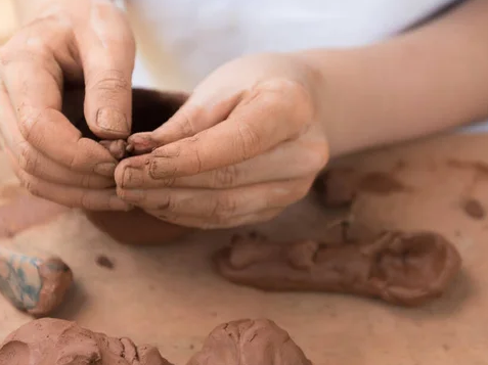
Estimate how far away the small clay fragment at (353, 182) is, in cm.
68.6
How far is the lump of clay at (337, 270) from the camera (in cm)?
63.1
